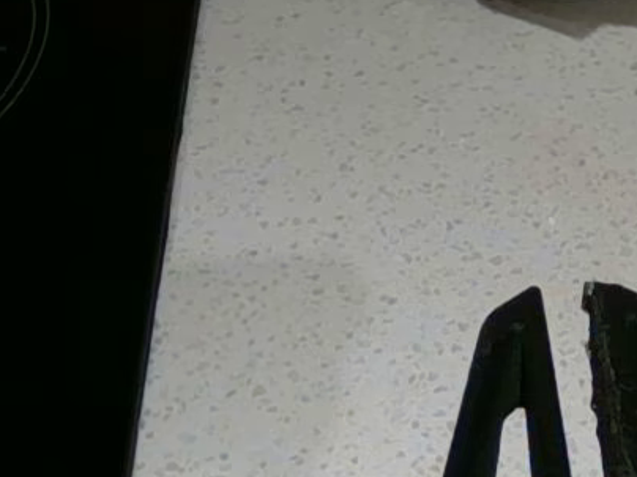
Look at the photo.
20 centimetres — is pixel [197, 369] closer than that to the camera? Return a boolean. false
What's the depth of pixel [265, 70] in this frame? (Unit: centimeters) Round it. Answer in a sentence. Measured from the camera, pixel [265, 70] is 44 centimetres away.
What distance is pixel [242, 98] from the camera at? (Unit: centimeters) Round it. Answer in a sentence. Pixel [242, 98] appears at a camera distance of 43 centimetres.
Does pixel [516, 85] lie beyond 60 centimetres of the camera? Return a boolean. false
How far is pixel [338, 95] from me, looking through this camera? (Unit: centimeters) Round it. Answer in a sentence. Pixel [338, 95] sits 43 centimetres from the camera.
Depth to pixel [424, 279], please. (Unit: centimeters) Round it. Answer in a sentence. The distance from the camera to pixel [424, 279] is 36 centimetres.
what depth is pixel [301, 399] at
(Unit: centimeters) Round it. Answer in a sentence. The photo places pixel [301, 399] at a depth of 34 centimetres.
